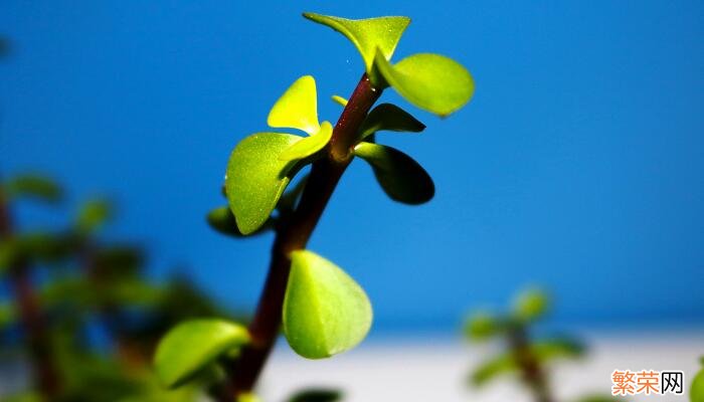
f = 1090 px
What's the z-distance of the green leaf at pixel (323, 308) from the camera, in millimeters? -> 148 mm
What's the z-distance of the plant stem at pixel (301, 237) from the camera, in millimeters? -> 153 mm
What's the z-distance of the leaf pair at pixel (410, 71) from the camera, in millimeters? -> 136 mm
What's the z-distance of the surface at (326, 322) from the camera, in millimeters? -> 147 mm
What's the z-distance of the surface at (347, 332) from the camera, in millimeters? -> 146 mm
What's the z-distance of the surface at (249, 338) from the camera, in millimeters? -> 162 mm
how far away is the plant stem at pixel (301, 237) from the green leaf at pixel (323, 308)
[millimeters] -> 11 mm
